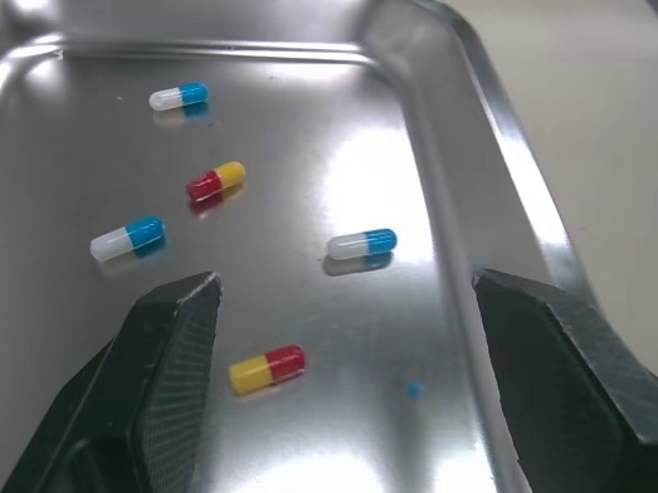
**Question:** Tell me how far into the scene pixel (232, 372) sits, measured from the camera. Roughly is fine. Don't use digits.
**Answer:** Five inches

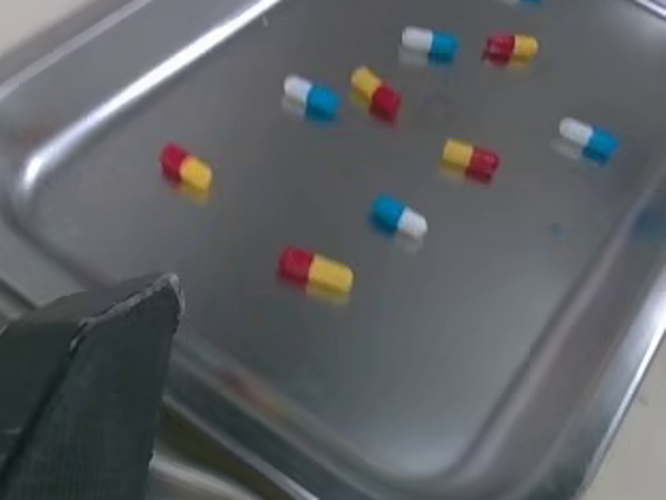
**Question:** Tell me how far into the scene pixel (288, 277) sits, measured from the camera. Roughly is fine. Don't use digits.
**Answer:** Ten inches

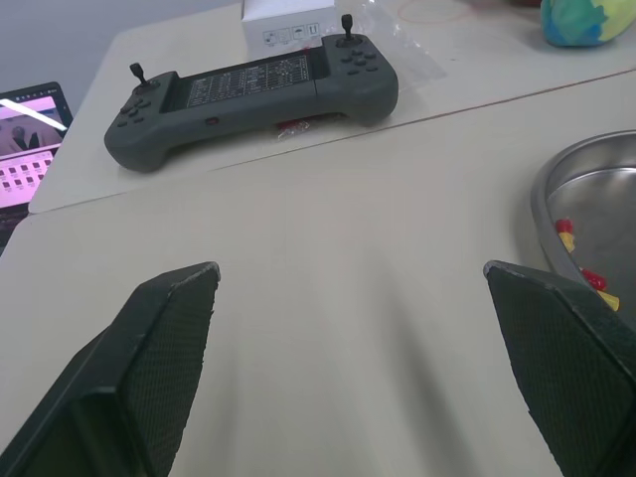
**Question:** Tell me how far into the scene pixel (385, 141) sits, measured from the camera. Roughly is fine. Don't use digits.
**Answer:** Eleven inches

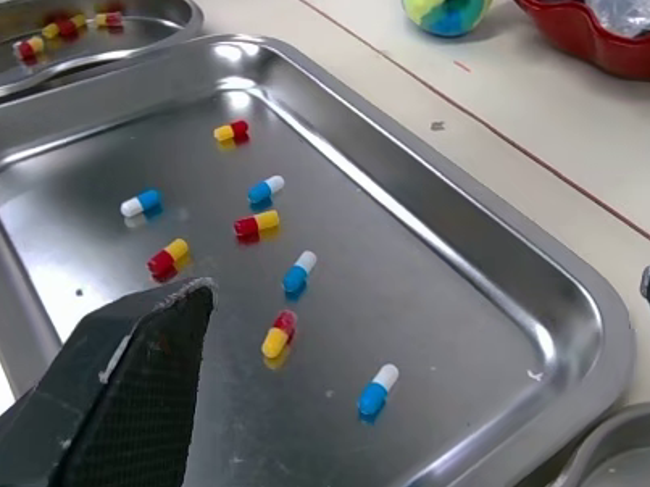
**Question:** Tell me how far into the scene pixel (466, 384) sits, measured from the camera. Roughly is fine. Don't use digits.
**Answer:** Nine inches

